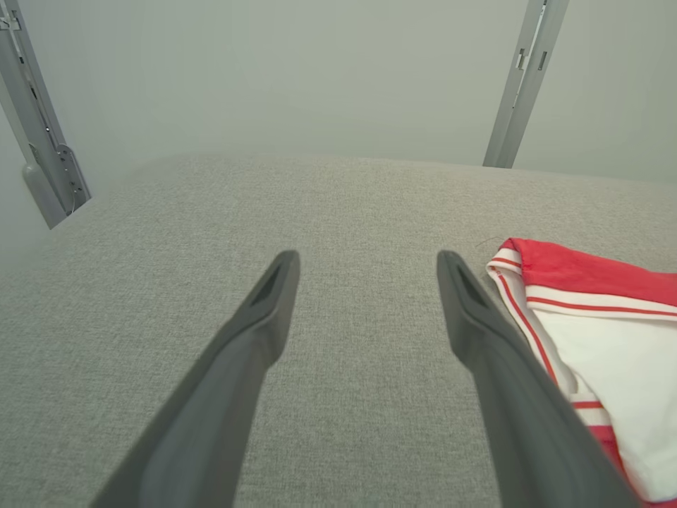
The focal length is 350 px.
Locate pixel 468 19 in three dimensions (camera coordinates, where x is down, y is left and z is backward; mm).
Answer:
(-445, -246, -616)

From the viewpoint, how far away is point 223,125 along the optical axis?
76.2 centimetres

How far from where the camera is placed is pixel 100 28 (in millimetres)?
656

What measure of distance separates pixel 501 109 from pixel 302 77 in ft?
1.400

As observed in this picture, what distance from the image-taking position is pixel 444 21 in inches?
24.44

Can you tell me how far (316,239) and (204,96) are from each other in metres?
0.594

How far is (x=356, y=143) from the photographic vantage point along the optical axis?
2.525ft

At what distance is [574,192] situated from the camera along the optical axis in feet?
1.352

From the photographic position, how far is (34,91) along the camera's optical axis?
698mm

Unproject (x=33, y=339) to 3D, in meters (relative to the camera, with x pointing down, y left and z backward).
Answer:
(0.055, 0.196, -0.225)

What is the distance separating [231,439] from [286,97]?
0.753 metres

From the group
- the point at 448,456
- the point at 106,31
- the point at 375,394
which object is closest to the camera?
the point at 448,456

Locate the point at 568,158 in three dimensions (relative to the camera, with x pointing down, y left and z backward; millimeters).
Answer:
(-224, -539, -763)

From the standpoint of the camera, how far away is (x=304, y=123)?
74.9 cm

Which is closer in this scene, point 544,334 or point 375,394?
point 375,394

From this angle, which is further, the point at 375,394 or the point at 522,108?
the point at 522,108

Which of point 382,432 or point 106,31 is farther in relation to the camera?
point 106,31

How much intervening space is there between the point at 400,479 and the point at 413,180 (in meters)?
0.318

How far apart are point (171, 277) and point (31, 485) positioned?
14.0cm

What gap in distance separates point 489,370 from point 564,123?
0.856 m

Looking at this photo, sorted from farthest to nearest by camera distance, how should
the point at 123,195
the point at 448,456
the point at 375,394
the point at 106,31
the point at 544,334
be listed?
1. the point at 106,31
2. the point at 123,195
3. the point at 544,334
4. the point at 375,394
5. the point at 448,456

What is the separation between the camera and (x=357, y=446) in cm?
18.1

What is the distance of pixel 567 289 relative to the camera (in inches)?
9.19
